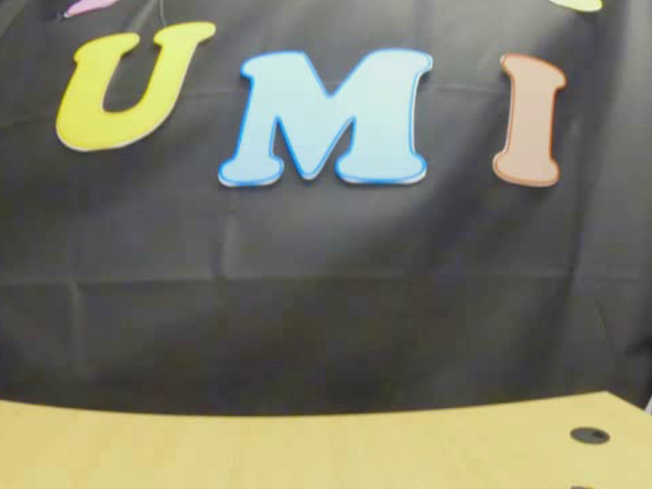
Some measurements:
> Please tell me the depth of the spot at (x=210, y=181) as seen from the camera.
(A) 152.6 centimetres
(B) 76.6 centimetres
(B) 76.6 centimetres
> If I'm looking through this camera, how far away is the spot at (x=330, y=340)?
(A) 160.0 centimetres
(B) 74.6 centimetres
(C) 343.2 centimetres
(B) 74.6 centimetres
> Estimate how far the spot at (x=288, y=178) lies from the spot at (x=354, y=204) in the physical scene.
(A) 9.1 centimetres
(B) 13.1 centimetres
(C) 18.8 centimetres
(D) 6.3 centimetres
(B) 13.1 centimetres
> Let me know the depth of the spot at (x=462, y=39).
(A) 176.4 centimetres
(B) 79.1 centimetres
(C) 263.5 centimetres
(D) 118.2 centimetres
(B) 79.1 centimetres
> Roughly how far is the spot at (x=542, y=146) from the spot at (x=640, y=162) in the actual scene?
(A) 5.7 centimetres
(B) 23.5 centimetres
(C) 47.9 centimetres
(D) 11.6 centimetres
(B) 23.5 centimetres
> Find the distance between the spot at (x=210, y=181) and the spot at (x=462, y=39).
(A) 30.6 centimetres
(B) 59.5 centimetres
(B) 59.5 centimetres
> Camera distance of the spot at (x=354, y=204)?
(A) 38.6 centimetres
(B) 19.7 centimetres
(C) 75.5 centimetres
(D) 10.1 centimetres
(C) 75.5 centimetres
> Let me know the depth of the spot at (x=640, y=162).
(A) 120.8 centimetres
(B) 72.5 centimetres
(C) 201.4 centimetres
(B) 72.5 centimetres
